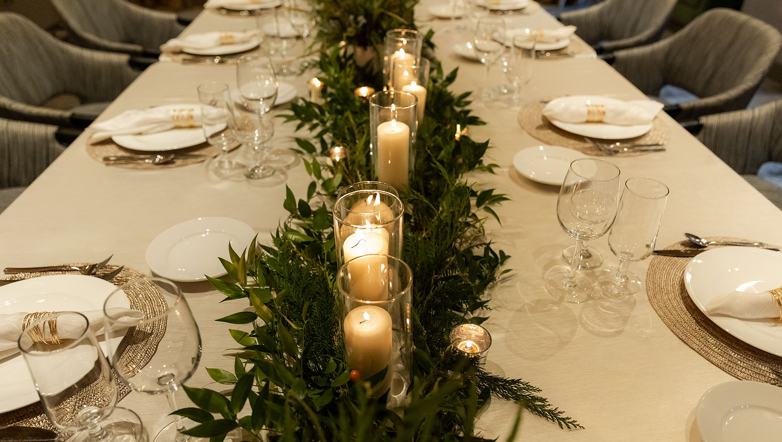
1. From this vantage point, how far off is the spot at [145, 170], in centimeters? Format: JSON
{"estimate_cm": 135.4}
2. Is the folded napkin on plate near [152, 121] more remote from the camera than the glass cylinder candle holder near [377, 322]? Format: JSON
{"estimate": true}
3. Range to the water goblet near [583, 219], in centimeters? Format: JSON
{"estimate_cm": 97.1}
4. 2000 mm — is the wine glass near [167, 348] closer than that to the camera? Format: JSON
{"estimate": true}
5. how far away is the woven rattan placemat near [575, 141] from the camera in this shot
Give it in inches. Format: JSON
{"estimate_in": 57.0}
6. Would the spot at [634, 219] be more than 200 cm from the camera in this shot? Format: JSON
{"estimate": false}
